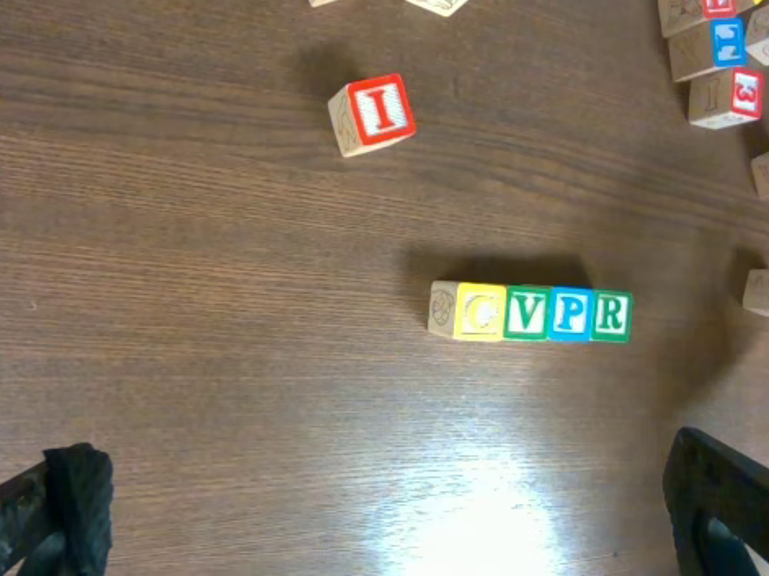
The cube at (368, 108) within 27cm of the fingers' ends? Yes or no?
Yes.

